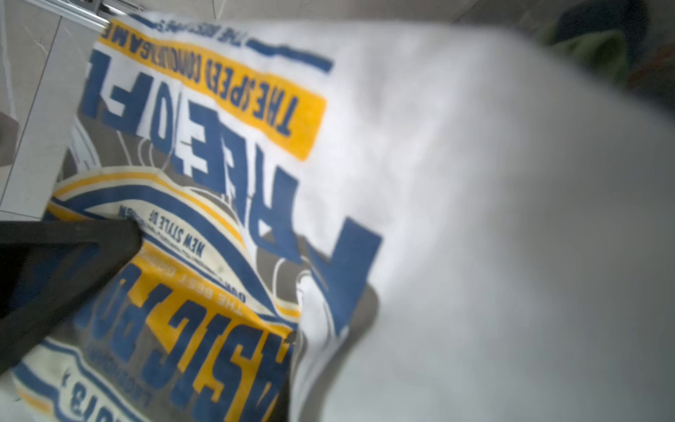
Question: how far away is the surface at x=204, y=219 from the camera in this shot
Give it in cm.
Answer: 9.7

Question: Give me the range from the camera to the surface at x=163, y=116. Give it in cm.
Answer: 8.9

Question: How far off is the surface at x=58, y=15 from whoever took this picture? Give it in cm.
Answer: 32.2

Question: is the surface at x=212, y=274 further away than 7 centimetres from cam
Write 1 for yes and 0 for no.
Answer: 1

